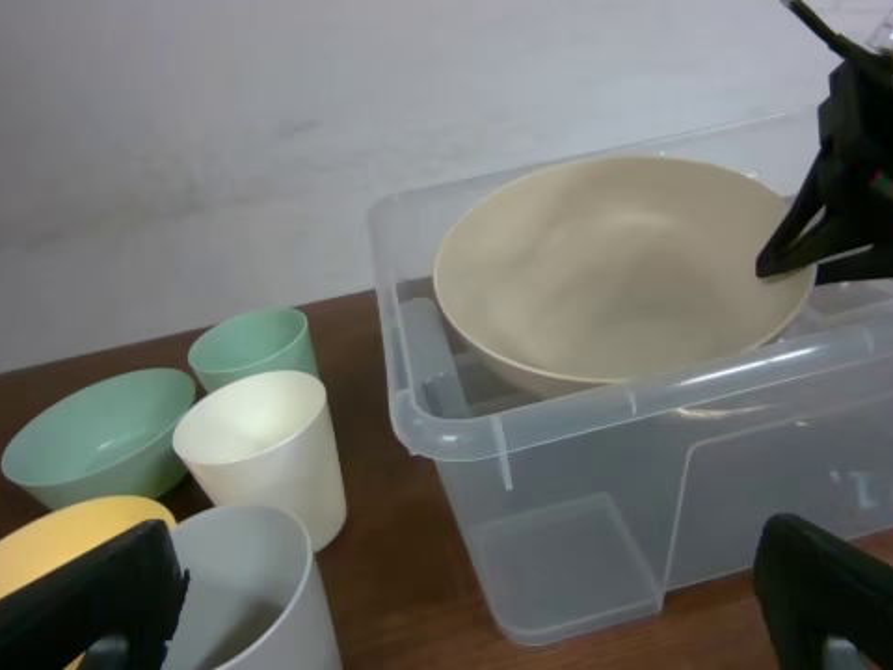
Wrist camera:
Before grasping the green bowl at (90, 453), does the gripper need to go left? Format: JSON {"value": true}
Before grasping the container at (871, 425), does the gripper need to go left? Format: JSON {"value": false}
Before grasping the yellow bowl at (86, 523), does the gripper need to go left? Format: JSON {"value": true}
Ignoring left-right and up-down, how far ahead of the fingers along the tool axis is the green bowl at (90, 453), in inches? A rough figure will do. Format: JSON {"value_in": 11}
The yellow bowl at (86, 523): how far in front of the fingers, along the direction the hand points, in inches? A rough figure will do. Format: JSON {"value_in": 7}
